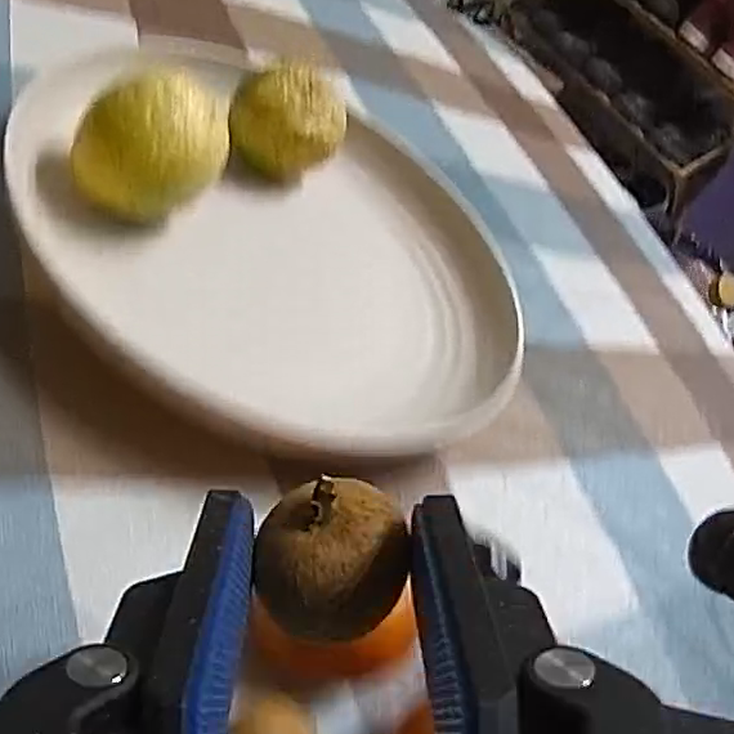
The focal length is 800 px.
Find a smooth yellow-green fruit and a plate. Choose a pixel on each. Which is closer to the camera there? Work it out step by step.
Smooth yellow-green fruit: pixel (155, 141), depth: about 23.9 cm
Plate: pixel (340, 314), depth: about 28.9 cm
Depths: 23.9 < 28.9
Closer to the camera: smooth yellow-green fruit
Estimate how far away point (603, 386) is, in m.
0.353
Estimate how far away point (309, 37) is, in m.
0.468
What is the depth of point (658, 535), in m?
0.297
